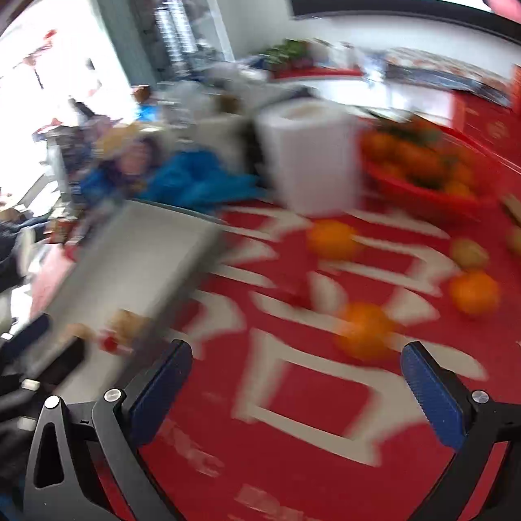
Q: Moving sideways at a steady speed, the smoother orange located at x=475, y=292 would exit the picture quickest by heading which way, right or left? Return JSON.
A: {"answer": "right"}
Q: Should a planner that only sees the right half of the picture be able to grasp the smoother orange located at x=475, y=292? Return JSON.
A: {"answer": "yes"}
